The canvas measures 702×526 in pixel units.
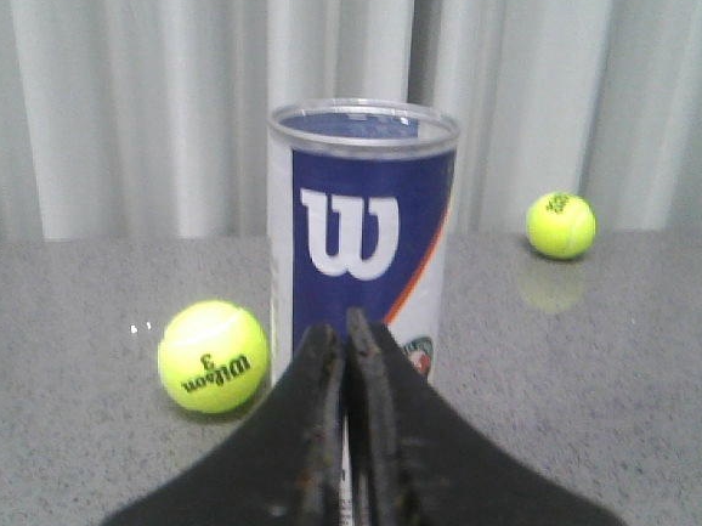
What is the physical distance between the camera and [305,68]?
597mm

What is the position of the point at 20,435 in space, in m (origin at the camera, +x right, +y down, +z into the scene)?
(-0.198, 0.103, 0.364)

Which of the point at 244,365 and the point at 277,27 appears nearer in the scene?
the point at 244,365

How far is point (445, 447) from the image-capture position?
0.075 meters

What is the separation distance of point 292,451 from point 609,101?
695 millimetres

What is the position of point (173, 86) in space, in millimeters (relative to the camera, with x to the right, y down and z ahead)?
(-175, -173, 577)

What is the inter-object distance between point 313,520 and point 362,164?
0.150m

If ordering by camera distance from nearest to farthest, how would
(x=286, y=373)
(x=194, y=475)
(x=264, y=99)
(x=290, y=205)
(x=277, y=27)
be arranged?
(x=194, y=475) < (x=286, y=373) < (x=290, y=205) < (x=277, y=27) < (x=264, y=99)

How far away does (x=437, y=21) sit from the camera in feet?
1.960

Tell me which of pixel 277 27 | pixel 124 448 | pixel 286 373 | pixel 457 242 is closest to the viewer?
pixel 286 373

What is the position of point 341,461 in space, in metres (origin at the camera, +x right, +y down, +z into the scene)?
(-0.001, 0.029, 0.090)

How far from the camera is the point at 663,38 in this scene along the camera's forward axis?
642mm

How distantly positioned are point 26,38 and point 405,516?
60.5 cm

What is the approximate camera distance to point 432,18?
599 mm

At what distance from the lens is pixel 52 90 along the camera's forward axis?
564 millimetres

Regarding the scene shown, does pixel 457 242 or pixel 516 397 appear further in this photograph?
pixel 457 242

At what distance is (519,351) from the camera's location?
0.470 meters

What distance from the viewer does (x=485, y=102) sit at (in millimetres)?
655

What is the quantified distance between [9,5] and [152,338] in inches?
13.49

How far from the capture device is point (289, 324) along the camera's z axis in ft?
0.789

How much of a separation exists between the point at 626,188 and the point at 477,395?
1.389ft

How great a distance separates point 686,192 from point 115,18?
26.79 inches

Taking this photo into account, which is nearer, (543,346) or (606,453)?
(606,453)
